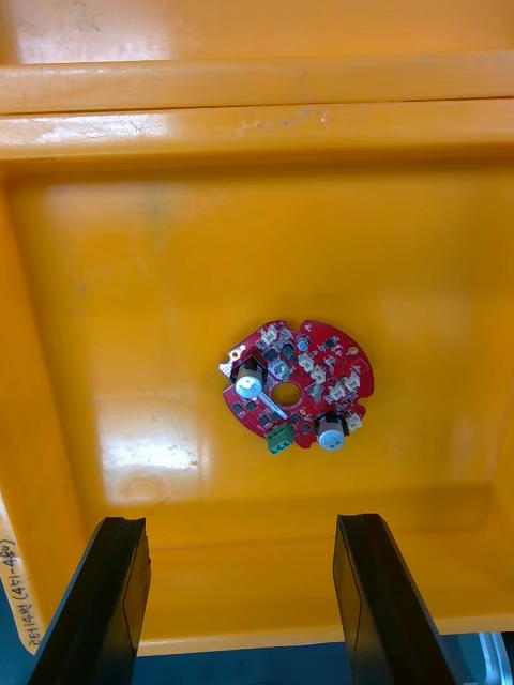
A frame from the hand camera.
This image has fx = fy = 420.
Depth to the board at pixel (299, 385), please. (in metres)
0.257 metres.
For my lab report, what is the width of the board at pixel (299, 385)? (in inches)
3.4 inches.
